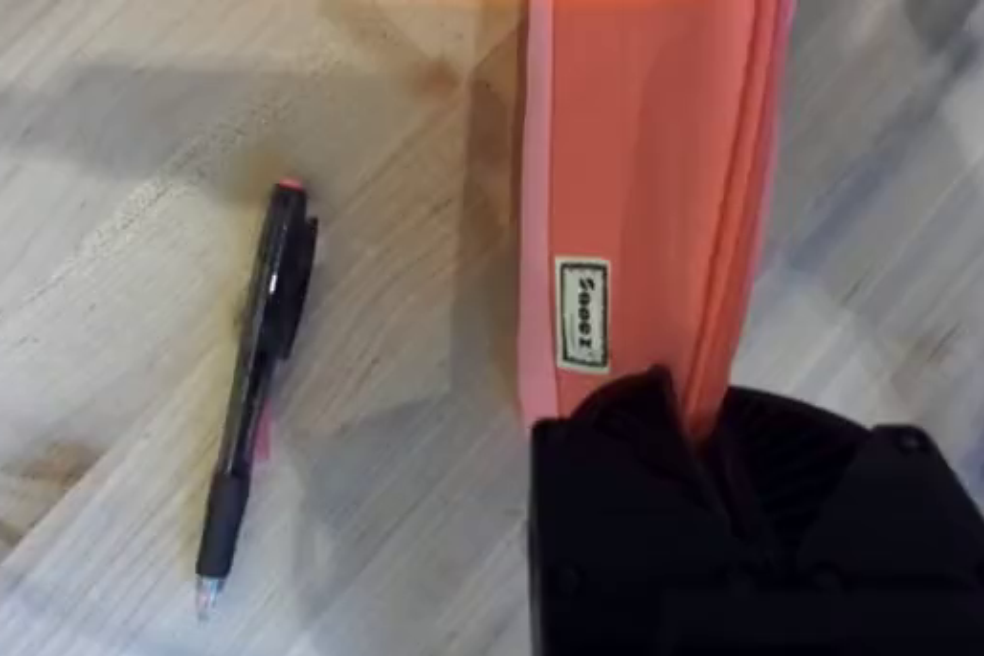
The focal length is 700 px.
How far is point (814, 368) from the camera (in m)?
0.315
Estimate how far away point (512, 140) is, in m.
0.248
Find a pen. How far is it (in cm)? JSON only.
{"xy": [251, 421], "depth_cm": 22.3}
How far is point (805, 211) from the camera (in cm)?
30.0
